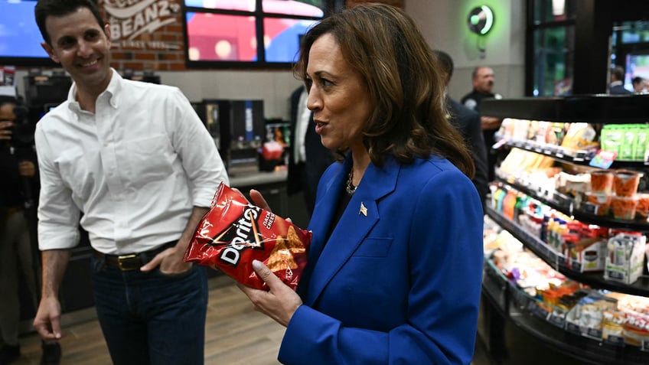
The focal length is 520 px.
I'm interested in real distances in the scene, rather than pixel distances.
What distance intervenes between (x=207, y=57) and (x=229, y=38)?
1.24 feet

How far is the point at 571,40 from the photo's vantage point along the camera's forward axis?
716cm

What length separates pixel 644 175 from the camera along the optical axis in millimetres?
2514

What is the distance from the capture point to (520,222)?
3.28 metres

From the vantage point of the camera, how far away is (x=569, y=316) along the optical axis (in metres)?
2.61

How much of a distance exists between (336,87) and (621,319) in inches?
81.1

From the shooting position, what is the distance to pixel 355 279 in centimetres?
110

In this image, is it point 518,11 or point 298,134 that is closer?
point 298,134

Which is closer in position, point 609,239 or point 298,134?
point 609,239

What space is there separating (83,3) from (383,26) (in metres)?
1.20

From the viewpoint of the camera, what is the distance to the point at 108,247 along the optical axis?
1867 mm

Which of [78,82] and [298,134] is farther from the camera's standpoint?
[298,134]

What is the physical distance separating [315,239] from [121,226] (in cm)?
87

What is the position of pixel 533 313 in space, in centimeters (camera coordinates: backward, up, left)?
(-284, -72, -115)

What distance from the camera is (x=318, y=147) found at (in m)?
3.66

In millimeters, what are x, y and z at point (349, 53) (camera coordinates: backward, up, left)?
(-1111, 275, -53)

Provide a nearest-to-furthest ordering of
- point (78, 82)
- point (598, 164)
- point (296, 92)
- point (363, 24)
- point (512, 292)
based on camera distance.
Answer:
point (363, 24) < point (78, 82) < point (598, 164) < point (512, 292) < point (296, 92)

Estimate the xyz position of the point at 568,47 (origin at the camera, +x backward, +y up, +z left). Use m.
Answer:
(-7.27, 1.89, -3.41)

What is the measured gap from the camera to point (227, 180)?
2074mm

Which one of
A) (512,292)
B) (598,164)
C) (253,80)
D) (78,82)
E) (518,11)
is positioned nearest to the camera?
(78,82)

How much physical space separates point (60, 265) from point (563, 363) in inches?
89.5

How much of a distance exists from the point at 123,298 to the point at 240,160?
11.4 ft

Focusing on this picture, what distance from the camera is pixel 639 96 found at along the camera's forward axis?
2.23 meters
